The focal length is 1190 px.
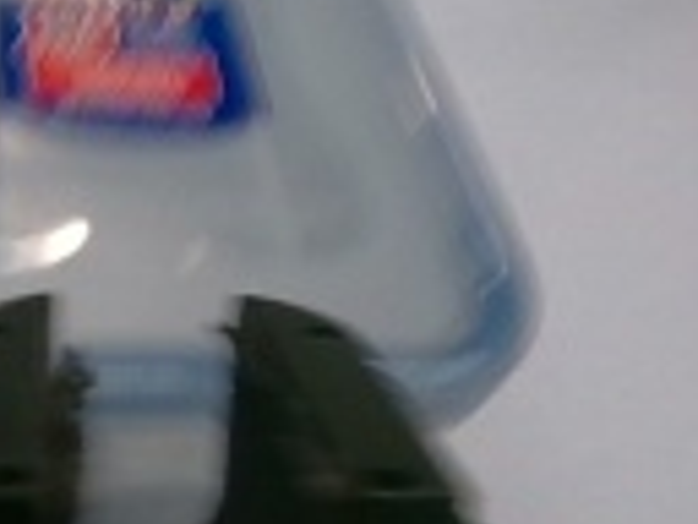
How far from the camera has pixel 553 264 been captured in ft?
0.79

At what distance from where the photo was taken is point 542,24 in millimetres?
298

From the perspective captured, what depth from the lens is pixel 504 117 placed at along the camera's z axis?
26.8 cm

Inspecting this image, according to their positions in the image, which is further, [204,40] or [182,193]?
[204,40]

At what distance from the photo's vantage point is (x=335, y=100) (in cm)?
16.8

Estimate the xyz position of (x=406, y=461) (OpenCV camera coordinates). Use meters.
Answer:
(0.004, 0.014, 0.083)

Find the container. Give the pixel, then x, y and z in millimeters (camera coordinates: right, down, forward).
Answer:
(133, 90), at (-28, -23, 157)

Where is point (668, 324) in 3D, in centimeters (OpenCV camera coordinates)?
(5.5, 1.2, 23.6)

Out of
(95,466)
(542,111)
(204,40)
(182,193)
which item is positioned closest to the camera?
(95,466)

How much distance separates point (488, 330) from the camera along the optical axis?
14.7cm

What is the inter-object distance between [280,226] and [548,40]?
0.16 meters

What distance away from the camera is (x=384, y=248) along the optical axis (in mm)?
151

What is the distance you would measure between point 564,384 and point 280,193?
0.09 metres

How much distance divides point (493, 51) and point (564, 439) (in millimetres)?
107

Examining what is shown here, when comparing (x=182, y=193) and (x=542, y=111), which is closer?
(x=182, y=193)

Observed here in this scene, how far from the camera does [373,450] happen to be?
0.277 ft

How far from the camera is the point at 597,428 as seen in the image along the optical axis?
21.3 centimetres

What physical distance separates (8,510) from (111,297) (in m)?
0.06
